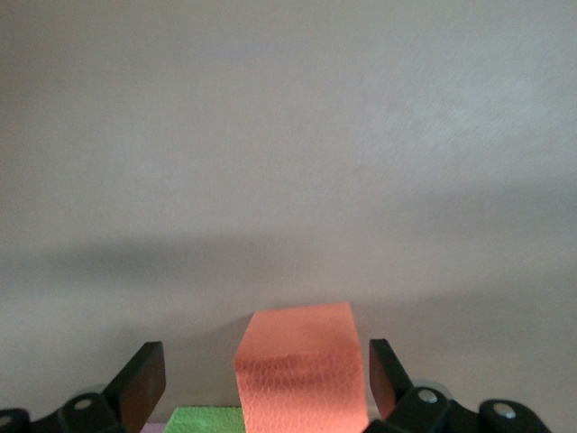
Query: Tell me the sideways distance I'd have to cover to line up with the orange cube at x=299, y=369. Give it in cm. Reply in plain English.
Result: That's 1.5 cm right.
